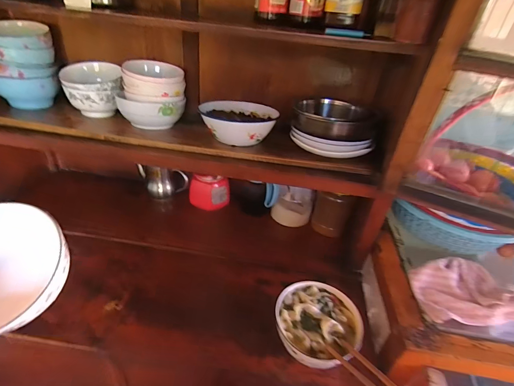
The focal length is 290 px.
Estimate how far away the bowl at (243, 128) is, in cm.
69.2
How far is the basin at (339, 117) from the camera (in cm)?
68.5
